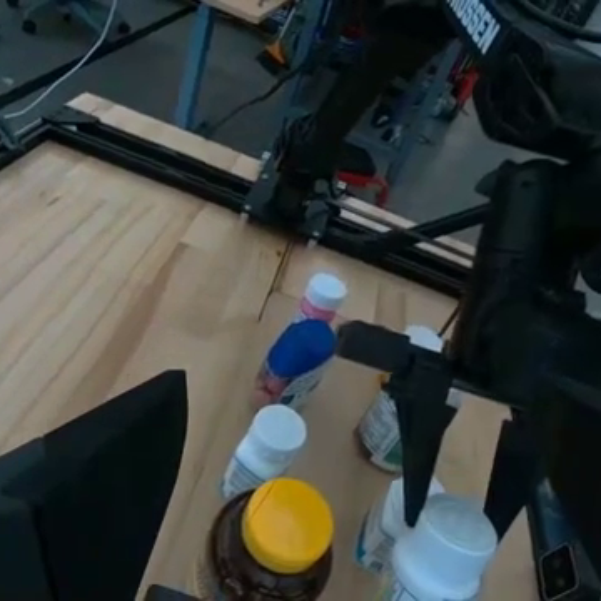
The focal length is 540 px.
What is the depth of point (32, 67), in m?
2.88
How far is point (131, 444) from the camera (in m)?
0.08
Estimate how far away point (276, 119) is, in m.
3.29
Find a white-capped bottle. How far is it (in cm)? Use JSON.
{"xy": [272, 441], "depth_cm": 38.0}
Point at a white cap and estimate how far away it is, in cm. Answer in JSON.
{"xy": [443, 551], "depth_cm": 28.3}
